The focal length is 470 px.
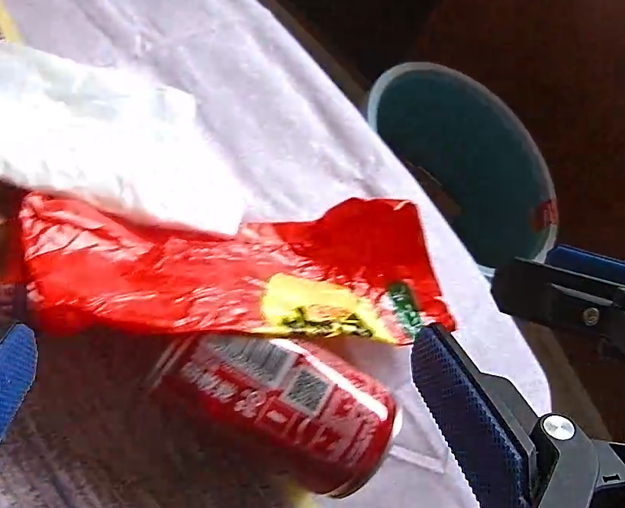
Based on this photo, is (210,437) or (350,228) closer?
(210,437)

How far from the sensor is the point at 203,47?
27.4 cm

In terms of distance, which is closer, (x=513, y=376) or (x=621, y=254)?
(x=513, y=376)

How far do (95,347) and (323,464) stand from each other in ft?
0.35

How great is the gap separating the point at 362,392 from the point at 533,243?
0.34m

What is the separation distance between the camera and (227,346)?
0.16 meters

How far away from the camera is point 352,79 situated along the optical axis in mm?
916

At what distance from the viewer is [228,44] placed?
11.12 inches

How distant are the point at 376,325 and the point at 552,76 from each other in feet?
1.99

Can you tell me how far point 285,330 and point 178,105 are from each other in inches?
5.98

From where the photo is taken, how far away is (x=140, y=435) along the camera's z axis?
0.593ft

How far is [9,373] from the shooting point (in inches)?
3.37

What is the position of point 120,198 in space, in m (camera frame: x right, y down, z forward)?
(-0.081, -0.023, 0.187)

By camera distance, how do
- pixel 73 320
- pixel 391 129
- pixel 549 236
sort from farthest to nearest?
pixel 391 129, pixel 549 236, pixel 73 320

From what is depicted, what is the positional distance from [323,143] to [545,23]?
0.52 meters

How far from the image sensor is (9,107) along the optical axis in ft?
0.59

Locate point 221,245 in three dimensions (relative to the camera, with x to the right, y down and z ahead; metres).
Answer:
(-0.038, -0.003, 0.195)

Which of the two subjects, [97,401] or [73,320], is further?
[97,401]

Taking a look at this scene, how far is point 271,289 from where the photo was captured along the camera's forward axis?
0.18 metres

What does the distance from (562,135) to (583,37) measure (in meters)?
0.16

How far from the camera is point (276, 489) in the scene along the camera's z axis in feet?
0.64

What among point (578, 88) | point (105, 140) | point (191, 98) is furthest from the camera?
point (578, 88)

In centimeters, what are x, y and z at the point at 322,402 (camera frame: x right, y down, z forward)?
(0.5, 5.3, 16.2)
